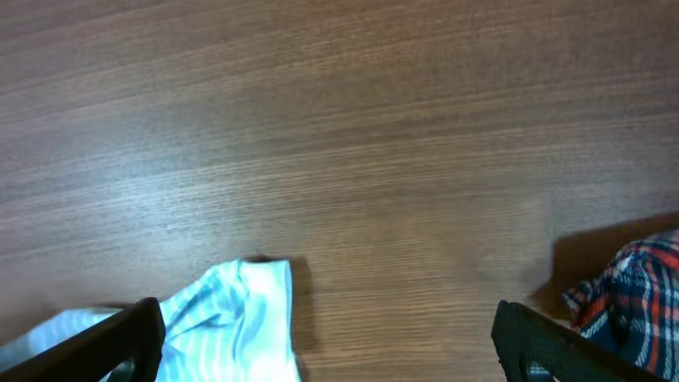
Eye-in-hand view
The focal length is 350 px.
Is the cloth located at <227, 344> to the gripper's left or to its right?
left
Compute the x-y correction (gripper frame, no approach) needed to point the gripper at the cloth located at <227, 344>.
0.078 metres left, 0.130 metres down
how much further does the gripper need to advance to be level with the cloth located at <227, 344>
approximately 0.103 metres
